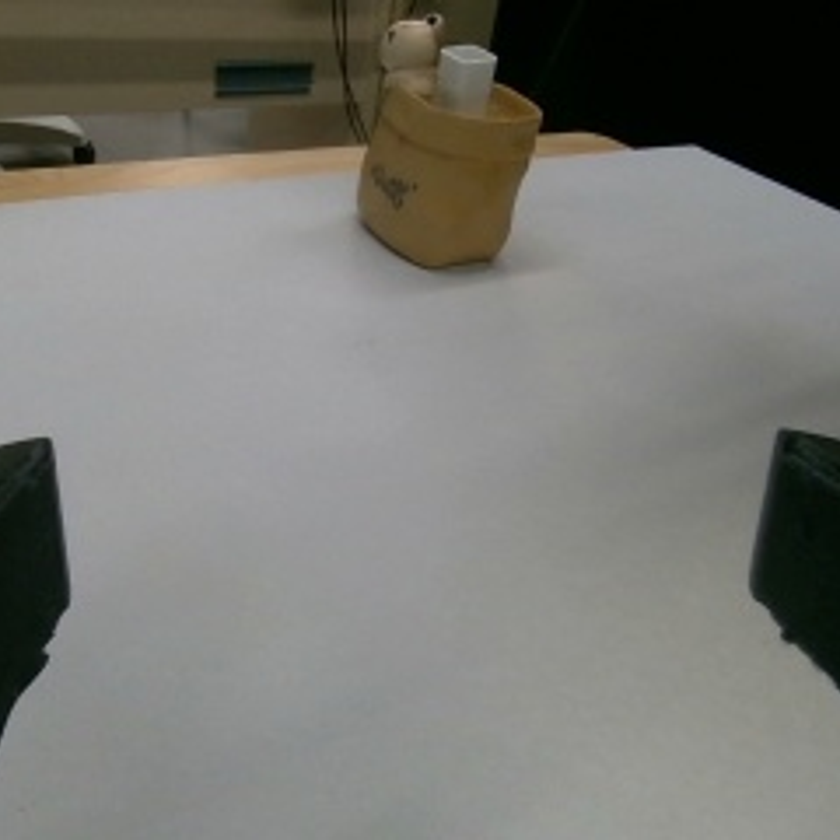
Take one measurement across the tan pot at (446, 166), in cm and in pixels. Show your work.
Real size ≈ 7.4 cm
Edges: (371, 147), (515, 191)
Apparent size = √((515 − 371)² + (191 − 147)²) = 151 px
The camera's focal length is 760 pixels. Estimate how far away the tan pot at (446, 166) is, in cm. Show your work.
Depth = focal length × real size ÷ apparent size = 760 × 7.4 ÷ 151 = 37.2 cm
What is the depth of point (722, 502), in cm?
26.7
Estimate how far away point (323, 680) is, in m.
0.192
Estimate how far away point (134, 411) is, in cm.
26.8
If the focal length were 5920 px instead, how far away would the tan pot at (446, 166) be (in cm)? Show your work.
Depth = focal length × real size ÷ apparent size = 5920 × 7.4 ÷ 151 = 290.1 cm
